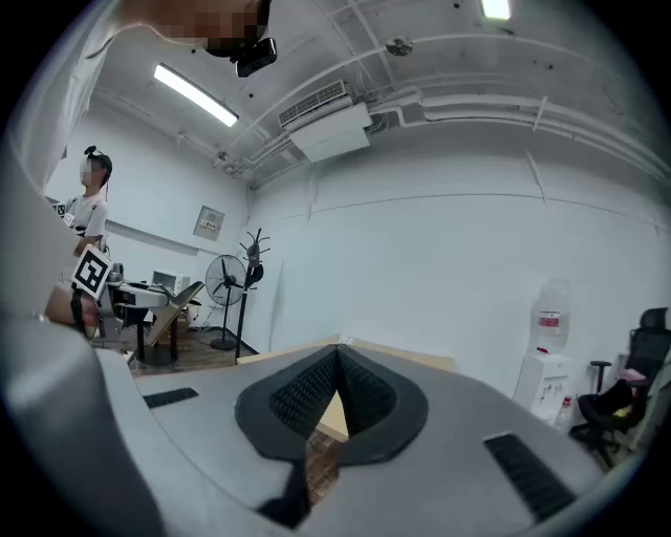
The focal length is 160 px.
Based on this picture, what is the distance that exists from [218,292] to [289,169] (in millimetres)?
2408

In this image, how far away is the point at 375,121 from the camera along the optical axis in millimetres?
1366

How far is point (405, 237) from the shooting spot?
4.483ft

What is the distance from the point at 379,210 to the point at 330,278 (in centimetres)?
87.5

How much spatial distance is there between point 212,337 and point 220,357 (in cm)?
75.9

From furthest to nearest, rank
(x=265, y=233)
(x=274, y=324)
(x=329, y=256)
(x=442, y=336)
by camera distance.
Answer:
1. (x=265, y=233)
2. (x=274, y=324)
3. (x=329, y=256)
4. (x=442, y=336)

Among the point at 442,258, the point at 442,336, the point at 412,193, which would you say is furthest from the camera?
the point at 412,193

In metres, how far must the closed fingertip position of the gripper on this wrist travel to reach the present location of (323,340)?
1.26

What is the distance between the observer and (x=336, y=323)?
5.019 feet

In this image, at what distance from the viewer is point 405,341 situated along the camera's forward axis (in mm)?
1172

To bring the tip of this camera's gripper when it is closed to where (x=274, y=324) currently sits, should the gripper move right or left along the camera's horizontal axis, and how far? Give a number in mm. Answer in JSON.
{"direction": "left", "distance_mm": 838}

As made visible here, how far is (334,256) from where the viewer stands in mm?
1708

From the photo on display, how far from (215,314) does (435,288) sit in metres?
3.50

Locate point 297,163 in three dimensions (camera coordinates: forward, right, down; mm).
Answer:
(2360, -668, -1731)

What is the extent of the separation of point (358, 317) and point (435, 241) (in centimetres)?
96.3

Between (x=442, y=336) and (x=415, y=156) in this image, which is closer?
(x=442, y=336)

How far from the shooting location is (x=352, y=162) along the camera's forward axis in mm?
1913

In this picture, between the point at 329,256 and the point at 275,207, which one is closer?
the point at 329,256

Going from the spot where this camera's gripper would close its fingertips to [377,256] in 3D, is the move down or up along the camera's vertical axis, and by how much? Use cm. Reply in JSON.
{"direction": "up", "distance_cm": 14.1}

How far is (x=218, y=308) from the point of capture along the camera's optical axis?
8.537ft

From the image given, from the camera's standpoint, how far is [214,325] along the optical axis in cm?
250.5

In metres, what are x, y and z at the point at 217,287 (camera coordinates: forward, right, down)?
(2.167, -1.898, 0.352)

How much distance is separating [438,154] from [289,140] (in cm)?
198.4

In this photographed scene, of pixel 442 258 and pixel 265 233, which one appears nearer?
pixel 442 258

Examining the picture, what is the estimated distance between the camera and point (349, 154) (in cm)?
198.3

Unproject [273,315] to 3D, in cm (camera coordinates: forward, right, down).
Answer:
(202.4, -86.8, 67.2)

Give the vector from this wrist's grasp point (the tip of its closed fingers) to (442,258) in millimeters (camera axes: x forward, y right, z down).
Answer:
(1058, 879, -113)
